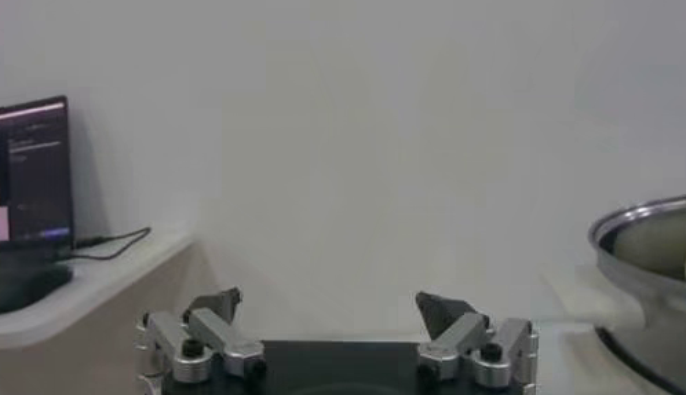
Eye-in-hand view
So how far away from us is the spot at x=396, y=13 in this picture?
646 mm.
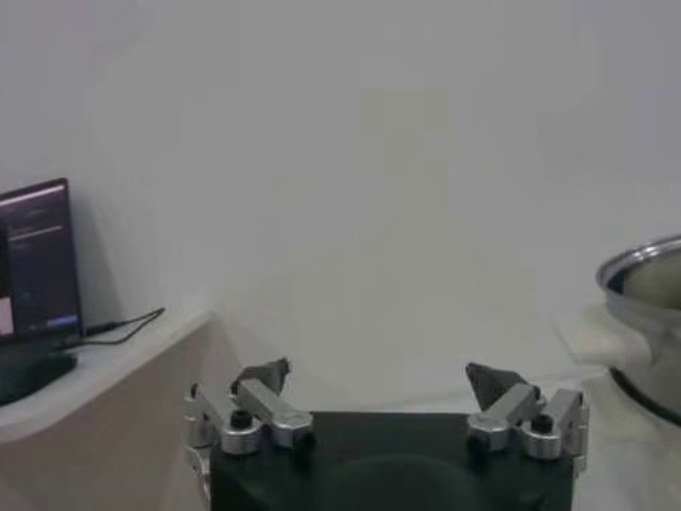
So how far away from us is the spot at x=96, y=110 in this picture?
729 mm.
